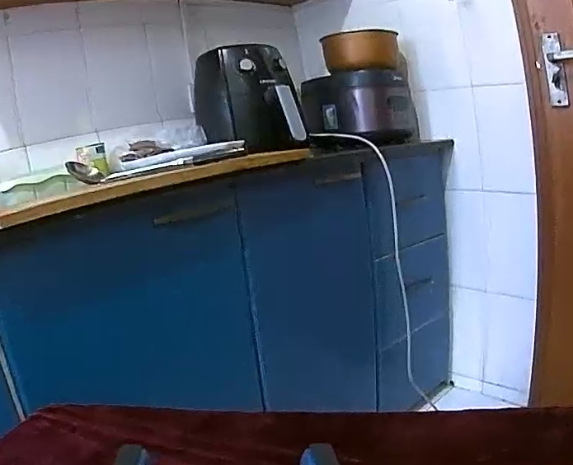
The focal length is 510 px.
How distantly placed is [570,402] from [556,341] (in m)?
0.180

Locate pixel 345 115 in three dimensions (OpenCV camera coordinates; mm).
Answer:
(161, -317, 1339)

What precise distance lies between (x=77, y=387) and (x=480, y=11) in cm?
133.0

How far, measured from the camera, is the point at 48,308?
0.682 m

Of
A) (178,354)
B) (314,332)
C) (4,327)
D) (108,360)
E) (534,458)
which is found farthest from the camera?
(314,332)

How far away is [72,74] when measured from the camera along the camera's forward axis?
1.179 metres

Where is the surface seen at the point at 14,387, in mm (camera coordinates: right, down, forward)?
(-401, 219, 643)

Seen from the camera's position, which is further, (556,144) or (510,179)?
(510,179)

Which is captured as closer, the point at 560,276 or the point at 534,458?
the point at 534,458

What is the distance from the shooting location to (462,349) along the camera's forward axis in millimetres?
1528

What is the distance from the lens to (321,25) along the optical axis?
163.5cm

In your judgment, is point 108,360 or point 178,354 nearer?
point 108,360

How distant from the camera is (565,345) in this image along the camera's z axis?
1.178 metres

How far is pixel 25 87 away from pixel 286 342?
875 millimetres

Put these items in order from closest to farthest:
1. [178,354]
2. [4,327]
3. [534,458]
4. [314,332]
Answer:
[534,458] → [4,327] → [178,354] → [314,332]

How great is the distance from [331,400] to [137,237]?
63.0cm

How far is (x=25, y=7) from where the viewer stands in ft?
3.546

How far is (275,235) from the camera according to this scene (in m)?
0.993

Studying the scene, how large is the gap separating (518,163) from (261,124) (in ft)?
2.290

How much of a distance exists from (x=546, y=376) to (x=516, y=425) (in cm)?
103.2

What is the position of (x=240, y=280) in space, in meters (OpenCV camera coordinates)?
(-0.086, 0.089, 0.935)

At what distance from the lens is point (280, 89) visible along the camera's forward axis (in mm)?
1153

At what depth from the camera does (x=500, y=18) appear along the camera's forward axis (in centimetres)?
120.3
